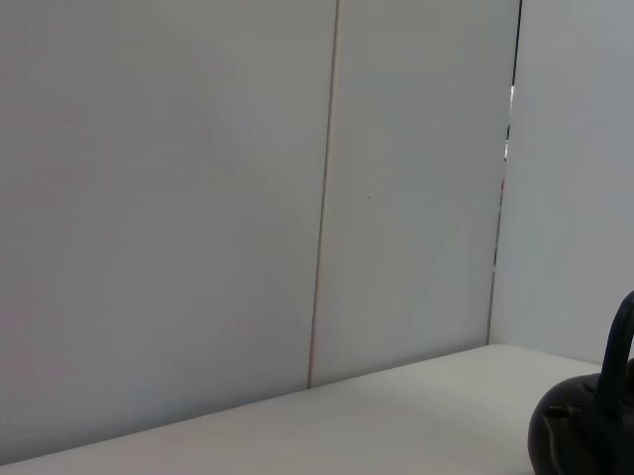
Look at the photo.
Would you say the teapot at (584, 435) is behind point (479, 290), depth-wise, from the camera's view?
no
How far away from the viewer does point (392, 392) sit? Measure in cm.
~65.4 centimeters
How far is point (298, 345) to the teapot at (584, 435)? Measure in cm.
~31.6 centimeters
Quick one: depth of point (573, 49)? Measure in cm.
~84.7 centimeters
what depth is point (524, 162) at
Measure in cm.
~89.4 centimeters
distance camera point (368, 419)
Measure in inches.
~22.4 inches
